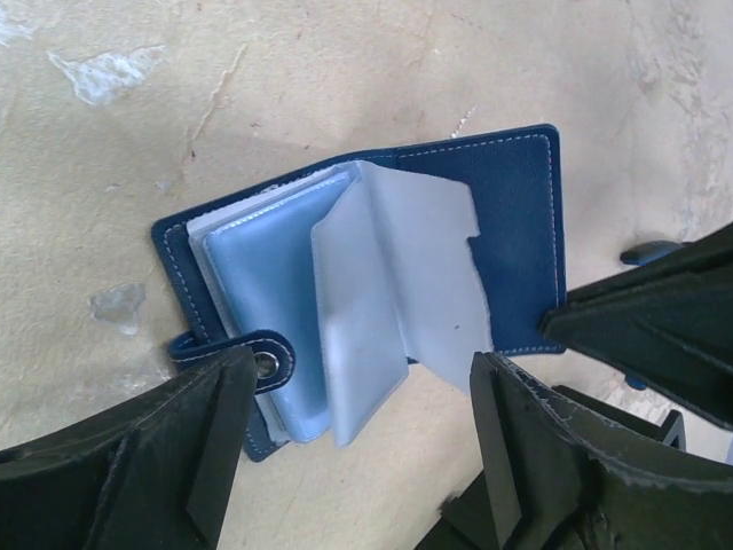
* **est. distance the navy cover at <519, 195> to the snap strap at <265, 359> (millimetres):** 107
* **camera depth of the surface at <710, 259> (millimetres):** 175
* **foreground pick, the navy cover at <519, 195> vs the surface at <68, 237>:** surface at <68, 237>
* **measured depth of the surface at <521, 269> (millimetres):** 195
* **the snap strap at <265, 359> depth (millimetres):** 163
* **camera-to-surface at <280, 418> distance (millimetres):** 190
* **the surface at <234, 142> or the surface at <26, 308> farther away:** surface at <234, 142>
